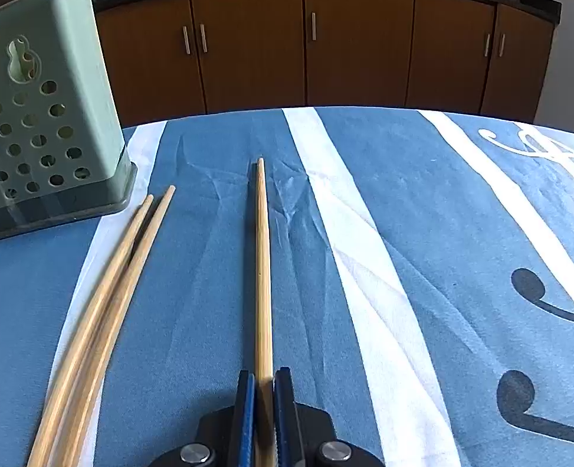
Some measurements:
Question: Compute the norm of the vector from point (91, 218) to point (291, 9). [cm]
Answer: 114.5 centimeters

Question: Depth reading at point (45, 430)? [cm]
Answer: 9.5 centimeters

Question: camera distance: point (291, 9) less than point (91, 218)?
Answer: no

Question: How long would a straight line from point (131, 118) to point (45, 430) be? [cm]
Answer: 132.5 centimeters

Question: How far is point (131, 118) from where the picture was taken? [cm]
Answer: 122.2 centimeters

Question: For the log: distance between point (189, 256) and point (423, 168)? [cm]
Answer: 16.4 centimeters

